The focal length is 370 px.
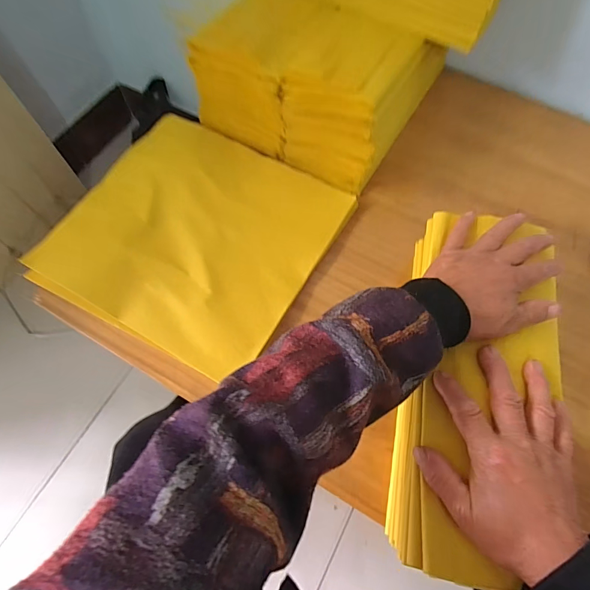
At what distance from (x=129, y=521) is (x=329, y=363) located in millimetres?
136

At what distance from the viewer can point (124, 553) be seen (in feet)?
0.457

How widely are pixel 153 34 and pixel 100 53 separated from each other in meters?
0.174

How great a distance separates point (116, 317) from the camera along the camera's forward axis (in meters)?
0.428

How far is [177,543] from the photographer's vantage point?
146mm

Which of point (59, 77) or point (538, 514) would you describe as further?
point (59, 77)

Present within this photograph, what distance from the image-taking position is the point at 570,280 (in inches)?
18.72

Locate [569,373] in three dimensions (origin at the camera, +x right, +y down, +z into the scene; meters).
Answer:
(0.315, 0.091, 0.425)

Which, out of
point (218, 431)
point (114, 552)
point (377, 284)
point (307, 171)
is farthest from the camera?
point (307, 171)

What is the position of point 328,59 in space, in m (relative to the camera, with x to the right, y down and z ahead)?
(0.038, -0.274, 0.450)

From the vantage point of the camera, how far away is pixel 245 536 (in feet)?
0.537

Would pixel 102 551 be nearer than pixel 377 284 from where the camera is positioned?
Yes

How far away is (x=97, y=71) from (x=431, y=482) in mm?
1271

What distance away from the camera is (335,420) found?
22.9 centimetres

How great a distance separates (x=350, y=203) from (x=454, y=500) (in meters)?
0.364

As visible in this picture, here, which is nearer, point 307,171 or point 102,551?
point 102,551

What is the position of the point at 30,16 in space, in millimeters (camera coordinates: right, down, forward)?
(-605, -634, 885)

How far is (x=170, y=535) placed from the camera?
0.149 m

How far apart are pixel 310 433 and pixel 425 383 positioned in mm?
159

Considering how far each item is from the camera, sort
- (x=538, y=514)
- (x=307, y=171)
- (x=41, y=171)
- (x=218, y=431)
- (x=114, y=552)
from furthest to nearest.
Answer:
(x=41, y=171) → (x=307, y=171) → (x=538, y=514) → (x=218, y=431) → (x=114, y=552)

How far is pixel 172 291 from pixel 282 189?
20.4 centimetres

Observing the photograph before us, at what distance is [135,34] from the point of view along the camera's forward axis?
109.5 centimetres

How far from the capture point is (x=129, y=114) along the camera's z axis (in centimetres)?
119.7
